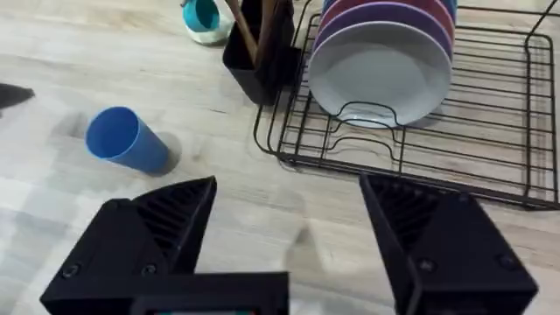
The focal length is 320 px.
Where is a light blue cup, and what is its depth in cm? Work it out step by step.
Position in the image: (201, 13)
Opposite edges: (183, 16), (219, 16)
Span in pixels = 219 - 183 = 36 px
Real span ≈ 6.1 cm
Distance = focal length × real span / span in pixels = 320 × 6.1 / 36 = 54.2 cm
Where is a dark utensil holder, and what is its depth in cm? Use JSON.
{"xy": [261, 81], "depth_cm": 41.6}
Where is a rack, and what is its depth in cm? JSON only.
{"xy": [477, 150], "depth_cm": 45.0}
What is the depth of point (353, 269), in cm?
42.1
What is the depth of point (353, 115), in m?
0.475
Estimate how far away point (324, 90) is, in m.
0.454
